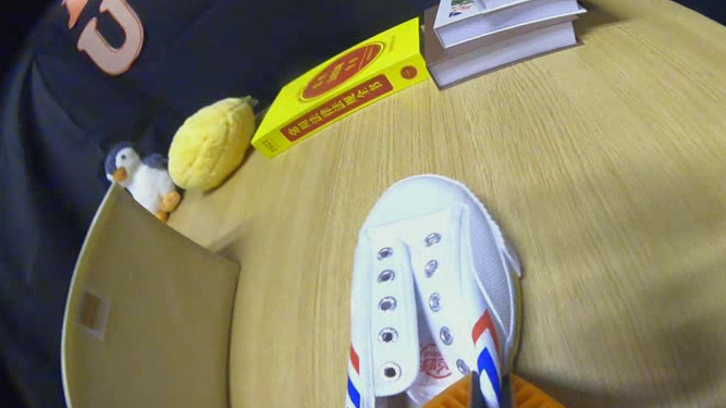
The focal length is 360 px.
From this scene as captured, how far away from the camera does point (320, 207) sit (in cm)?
33.4

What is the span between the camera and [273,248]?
0.340 metres

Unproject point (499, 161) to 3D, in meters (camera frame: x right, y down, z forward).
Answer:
(0.094, -0.036, 0.237)

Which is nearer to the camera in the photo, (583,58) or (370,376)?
(370,376)

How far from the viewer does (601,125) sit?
202 millimetres

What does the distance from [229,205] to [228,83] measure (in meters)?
0.463

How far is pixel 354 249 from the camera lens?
26.5cm

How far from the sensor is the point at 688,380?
0.081 m

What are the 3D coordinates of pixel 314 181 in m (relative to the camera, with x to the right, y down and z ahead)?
(-0.053, -0.028, 0.377)

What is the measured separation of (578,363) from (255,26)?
0.815 m

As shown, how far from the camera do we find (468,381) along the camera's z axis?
12.0cm

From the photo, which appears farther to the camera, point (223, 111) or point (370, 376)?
point (223, 111)

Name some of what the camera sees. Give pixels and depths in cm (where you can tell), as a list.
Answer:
- yellow lemon-shaped plush (211, 145): 51.7 cm
- pale wood-grain worktop (710, 209): 11.8 cm
- storage box (149, 346)
- red emblem (340, 87): 41.4 cm

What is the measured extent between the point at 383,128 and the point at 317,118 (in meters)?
0.118

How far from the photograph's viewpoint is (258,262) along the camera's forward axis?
1.126 ft

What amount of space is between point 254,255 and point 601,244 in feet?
1.031

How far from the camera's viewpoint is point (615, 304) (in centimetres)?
12.6
